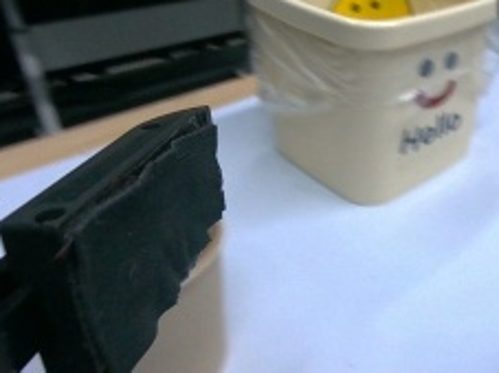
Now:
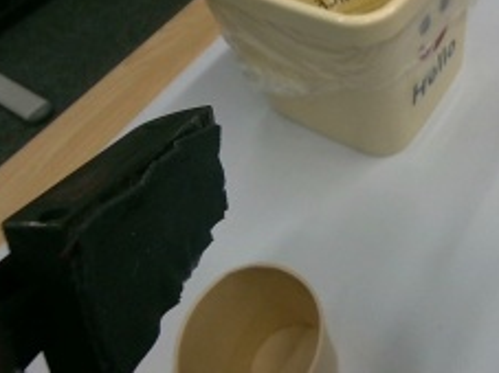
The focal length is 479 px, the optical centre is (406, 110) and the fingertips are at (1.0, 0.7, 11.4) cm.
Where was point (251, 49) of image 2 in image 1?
[273, 66]
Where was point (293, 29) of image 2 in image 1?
[307, 34]
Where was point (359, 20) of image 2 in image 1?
[360, 22]
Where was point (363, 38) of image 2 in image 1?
[361, 41]
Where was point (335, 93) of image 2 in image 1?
[329, 110]
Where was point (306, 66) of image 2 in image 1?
[310, 78]
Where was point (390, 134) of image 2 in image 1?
[370, 177]
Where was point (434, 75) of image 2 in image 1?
[430, 136]
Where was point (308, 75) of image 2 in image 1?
[311, 89]
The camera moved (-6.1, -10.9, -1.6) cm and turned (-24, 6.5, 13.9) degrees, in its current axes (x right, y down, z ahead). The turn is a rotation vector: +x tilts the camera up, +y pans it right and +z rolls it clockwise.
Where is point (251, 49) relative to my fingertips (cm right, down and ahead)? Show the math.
In image 1: (273, 66)
Lens distortion: small
Corrected for the turn = (273, 66) rotated by (24, -6.5, -13.9) degrees = (156, -114)
Parallax in y = -114 - 49 = -163 px
Pixels from centre = -114 - 110 = -224 px
Depth = (focal length · move down - pixels from centre · move ahead) / parallax = (479 · (-10.9) - (-224) · (-1.6)) / (-163) = (-5221.1 - 358.4) / (-163) = -5579.5 / (-163) = 34.2 cm
Right of the camera = (x - centre x) · depth / focal length = (251 - 406) · 34.2 / 479 = -11.1 cm
Down from the camera = (y - centre y) · depth / focal length = (49 - 110) · 34.2 / 479 = -4.4 cm
From the fingertips = (right, down, depth) - fingertips = (-11.1, -4.4, 34.2) - (1.0, 0.7, 11.4) = (-12.1, -5.1, 22.8) cm
Is that point where the fingertips would close? no
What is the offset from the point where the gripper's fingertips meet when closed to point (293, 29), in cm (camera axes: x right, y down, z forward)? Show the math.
In image 1: (307, 34)
Lens distortion: small
Corrected for the turn = (307, 34) rotated by (24, -6.5, -13.9) degrees = (180, -165)
Parallax in y = -165 - 29 = -194 px
Pixels from centre = -165 - 110 = -275 px
Depth = (focal length · move down - pixels from centre · move ahead) / parallax = (479 · (-10.9) - (-275) · (-1.6)) / (-194) = (-5221.1 - 440) / (-194) = -5661.1 / (-194) = 29.2 cm
Right of the camera = (x - centre x) · depth / focal length = (293 - 406) · 29.2 / 479 = -6.9 cm
Down from the camera = (y - centre y) · depth / focal length = (29 - 110) · 29.2 / 479 = -4.9 cm
From the fingertips = (right, down, depth) - fingertips = (-6.9, -4.9, 29.2) - (1.0, 0.7, 11.4) = (-7.9, -5.6, 17.8) cm
Is that point where the fingertips would close? no
